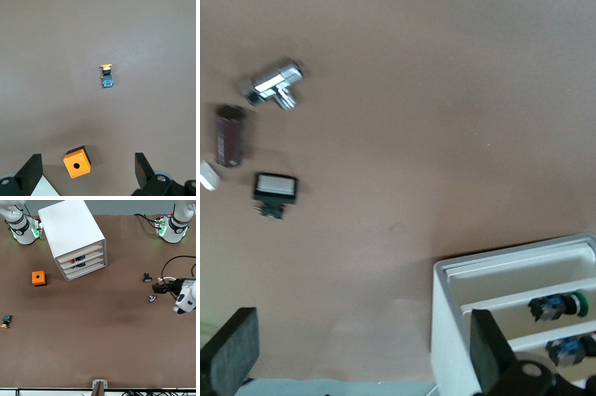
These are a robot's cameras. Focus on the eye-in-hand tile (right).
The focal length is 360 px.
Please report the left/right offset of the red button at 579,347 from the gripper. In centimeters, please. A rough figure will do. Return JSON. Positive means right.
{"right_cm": 27}

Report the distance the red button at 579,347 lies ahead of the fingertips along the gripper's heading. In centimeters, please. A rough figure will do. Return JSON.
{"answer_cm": 31}

